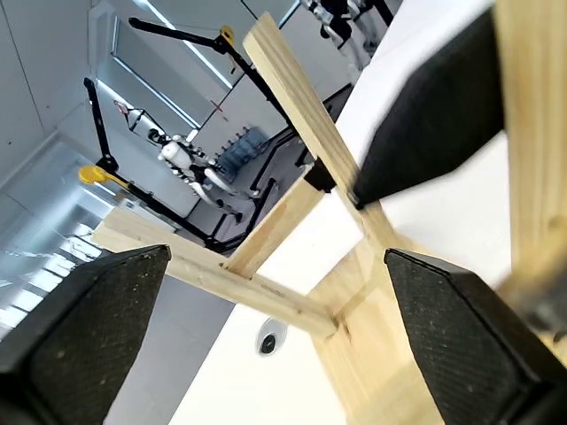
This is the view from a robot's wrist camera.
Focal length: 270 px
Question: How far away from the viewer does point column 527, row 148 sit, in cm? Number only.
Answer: 8.1

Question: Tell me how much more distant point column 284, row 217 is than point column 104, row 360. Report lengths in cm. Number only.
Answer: 15.5

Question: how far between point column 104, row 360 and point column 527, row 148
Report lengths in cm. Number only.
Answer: 12.9

